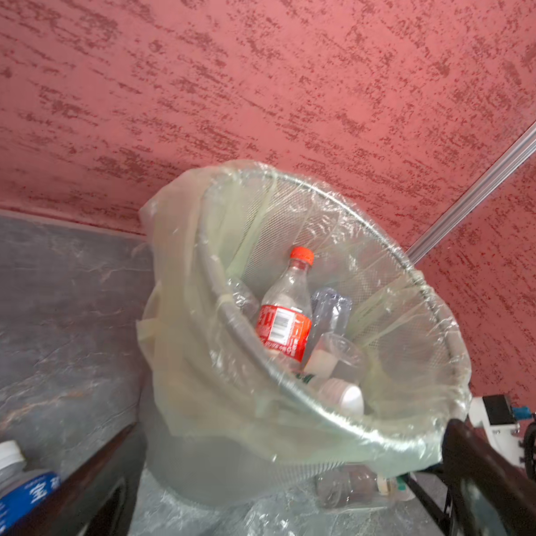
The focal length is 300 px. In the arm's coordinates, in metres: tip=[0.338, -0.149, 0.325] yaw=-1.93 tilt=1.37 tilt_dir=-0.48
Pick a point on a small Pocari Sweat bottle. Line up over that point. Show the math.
Small Pocari Sweat bottle: pixel (9, 488)
Going straight down, the gripper lands: below the image
Offset right in the image ≈ -0.101 m
Offset up in the image ≈ 0.043 m
Image right, in the arm's axes = (cos(yaw), sin(yaw)) = (cos(-1.93), sin(-1.93)) = (-0.352, -0.936)
Image up, in the arm's axes = (-sin(yaw), cos(yaw)) = (0.936, -0.352)
Move = offset right × image right + offset up × image up = -0.101 × (-0.352, -0.936) + 0.043 × (0.936, -0.352) = (0.076, 0.079) m
Target = tip + move = (0.338, -0.149) + (0.076, 0.079) = (0.414, -0.070) m
Length of the move = √(0.076² + 0.079²) = 0.110 m
Lined up to begin with (within 0.02 m)? 0.110 ≥ 0.02, so no
